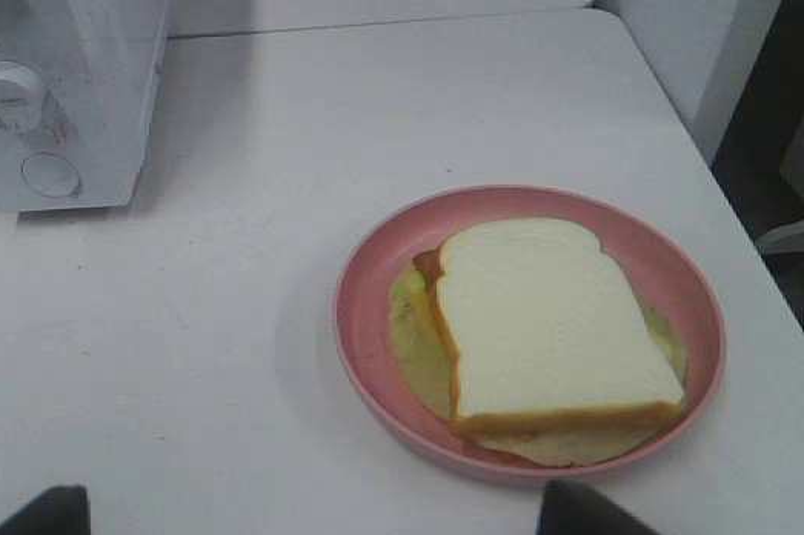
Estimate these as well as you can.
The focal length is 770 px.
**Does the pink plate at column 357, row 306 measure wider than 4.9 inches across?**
yes

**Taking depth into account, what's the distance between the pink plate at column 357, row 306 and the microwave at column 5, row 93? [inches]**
9.2 inches

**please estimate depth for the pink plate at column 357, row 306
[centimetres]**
45.3 centimetres

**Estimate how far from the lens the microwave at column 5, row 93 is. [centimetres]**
43.6 centimetres

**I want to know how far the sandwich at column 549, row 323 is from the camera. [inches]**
15.5 inches

